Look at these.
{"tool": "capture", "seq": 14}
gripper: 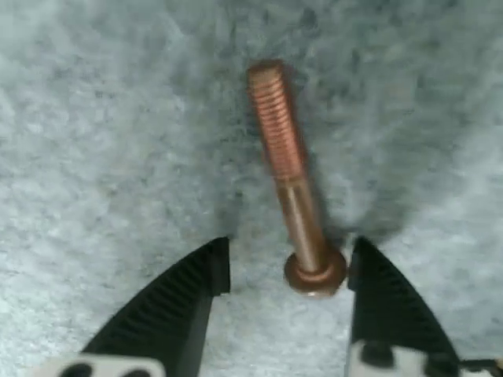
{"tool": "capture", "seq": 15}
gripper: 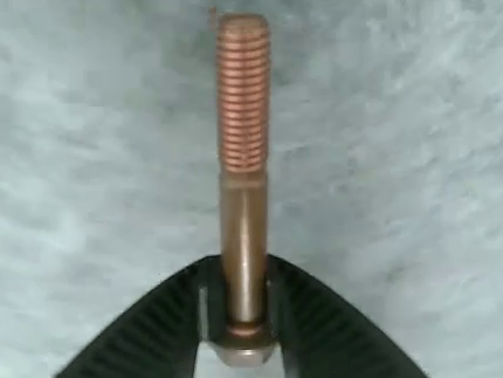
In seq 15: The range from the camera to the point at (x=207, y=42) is 149 mm.
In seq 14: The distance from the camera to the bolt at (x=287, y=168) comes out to 96 mm.
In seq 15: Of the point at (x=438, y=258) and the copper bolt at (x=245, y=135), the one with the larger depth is the point at (x=438, y=258).
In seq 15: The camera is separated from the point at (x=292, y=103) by 158 mm.
